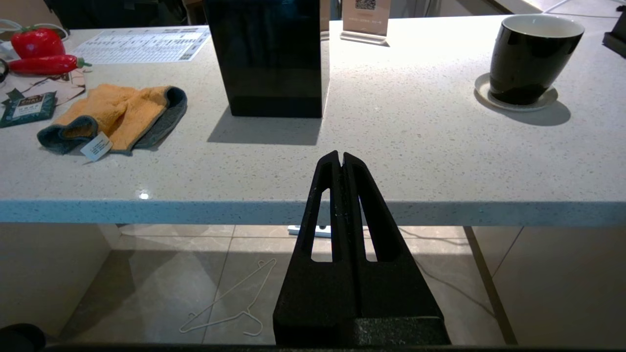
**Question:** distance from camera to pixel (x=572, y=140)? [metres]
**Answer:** 0.395 meters

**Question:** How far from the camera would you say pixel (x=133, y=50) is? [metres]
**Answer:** 0.702 meters

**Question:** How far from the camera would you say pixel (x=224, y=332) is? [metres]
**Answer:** 1.148 meters

